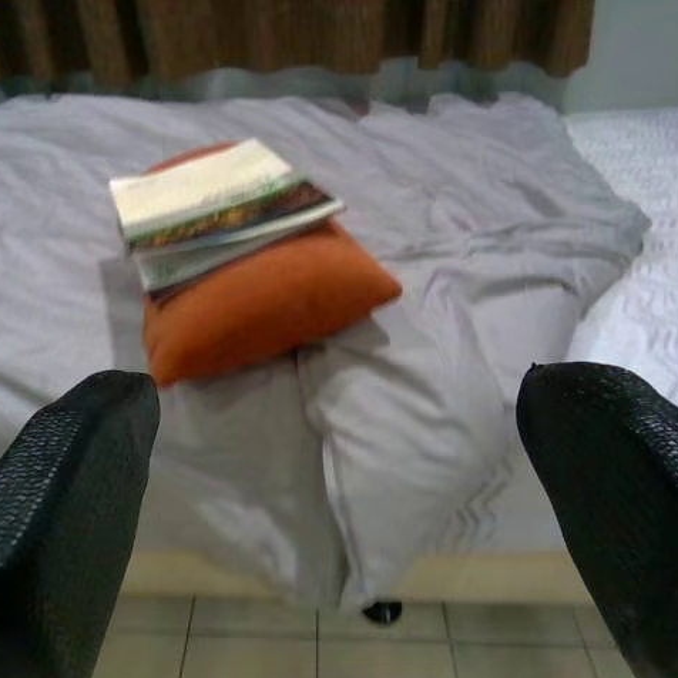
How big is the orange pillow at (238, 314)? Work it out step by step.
True size ≈ 21.4 cm
Edge pixels: (149, 352), (372, 259)
Apparent size = √((372 - 149)² + (352 - 259)²) = 242 px
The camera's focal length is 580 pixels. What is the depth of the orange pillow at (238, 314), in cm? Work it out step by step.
Distance = focal length · true size / apparent size = 580 · 21.4 / 242 = 51.3 cm
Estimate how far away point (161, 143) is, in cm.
109.5
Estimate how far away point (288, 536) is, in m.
0.588
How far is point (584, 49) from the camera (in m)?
1.155
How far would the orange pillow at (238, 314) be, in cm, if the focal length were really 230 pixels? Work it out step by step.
Distance = focal length · true size / apparent size = 230 · 21.4 / 242 = 20.3 cm
